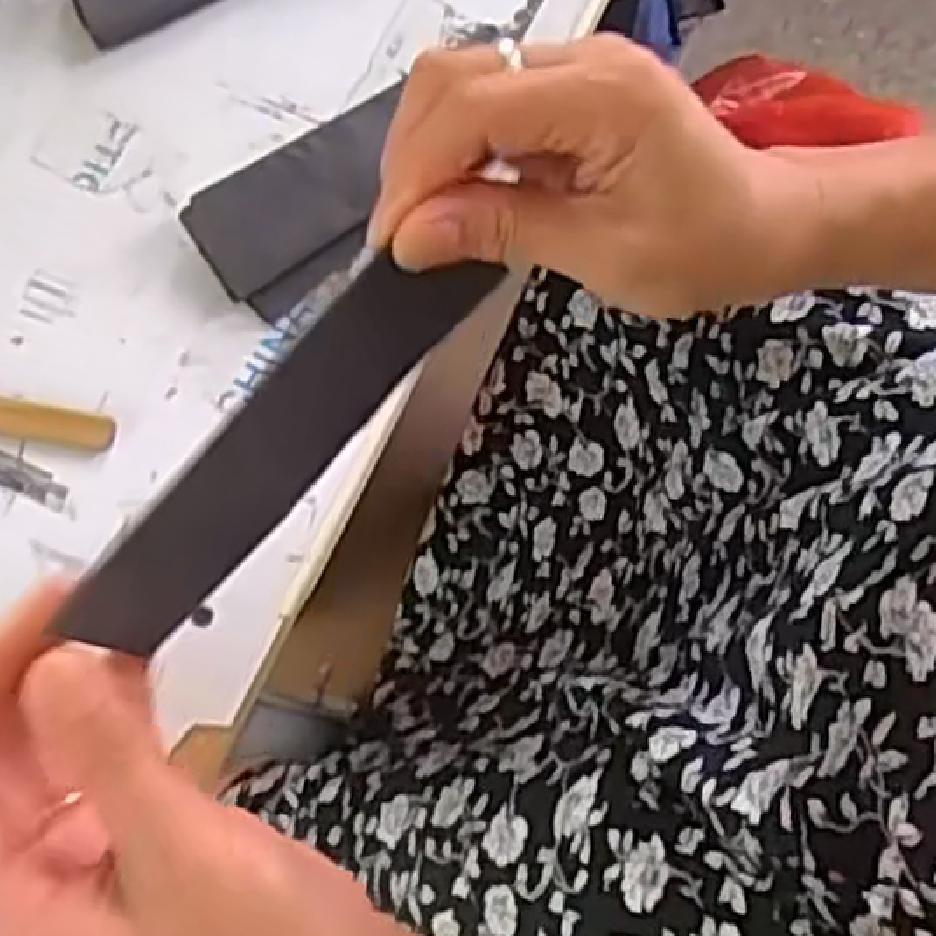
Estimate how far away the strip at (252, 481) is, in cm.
32.4
